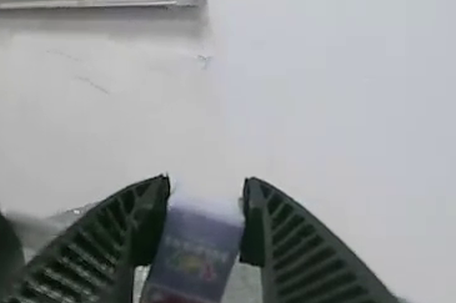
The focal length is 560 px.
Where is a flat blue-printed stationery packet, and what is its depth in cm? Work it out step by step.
Location: (185, 262)
Edge pixels: (147, 278), (220, 301)
Apparent size = √((220 − 147)² + (301 − 278)²) = 77 px
True size ≈ 1.7 cm
Distance from the camera = focal length × true size / apparent size = 560 × 1.7 / 77 = 12.4 cm
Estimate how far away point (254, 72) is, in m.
0.530
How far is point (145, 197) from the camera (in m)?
0.114
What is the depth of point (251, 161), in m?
0.544
